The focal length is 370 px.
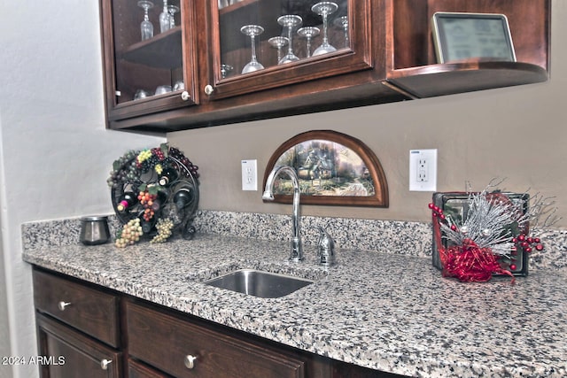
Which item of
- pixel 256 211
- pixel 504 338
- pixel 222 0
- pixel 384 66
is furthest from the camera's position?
pixel 256 211

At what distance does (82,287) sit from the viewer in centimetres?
107

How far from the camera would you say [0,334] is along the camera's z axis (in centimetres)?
129

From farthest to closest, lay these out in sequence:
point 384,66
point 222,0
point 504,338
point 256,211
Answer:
point 256,211
point 222,0
point 384,66
point 504,338

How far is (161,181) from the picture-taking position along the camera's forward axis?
55.7 inches

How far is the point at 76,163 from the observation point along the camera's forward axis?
1.44m

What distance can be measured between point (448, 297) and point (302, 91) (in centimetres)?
59

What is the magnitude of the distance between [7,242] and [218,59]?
3.17 ft

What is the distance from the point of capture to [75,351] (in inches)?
43.8

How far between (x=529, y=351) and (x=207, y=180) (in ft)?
4.29

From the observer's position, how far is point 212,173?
1.57 meters

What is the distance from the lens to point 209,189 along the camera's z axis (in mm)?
1592

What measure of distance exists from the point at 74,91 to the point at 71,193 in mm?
399

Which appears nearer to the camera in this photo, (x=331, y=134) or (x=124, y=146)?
(x=331, y=134)

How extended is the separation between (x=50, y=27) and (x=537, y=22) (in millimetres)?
1571

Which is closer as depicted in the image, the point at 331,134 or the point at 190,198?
the point at 331,134

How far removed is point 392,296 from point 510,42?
67cm

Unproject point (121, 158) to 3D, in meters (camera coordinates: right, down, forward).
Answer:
(-0.65, -0.12, 1.47)

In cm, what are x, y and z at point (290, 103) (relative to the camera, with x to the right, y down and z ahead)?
(2, -26, 110)

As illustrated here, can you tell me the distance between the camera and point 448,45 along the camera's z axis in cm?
88

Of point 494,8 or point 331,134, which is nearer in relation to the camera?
point 494,8

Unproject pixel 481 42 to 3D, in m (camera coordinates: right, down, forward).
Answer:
(0.47, -0.35, 0.87)

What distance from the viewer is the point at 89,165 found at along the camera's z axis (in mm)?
1479
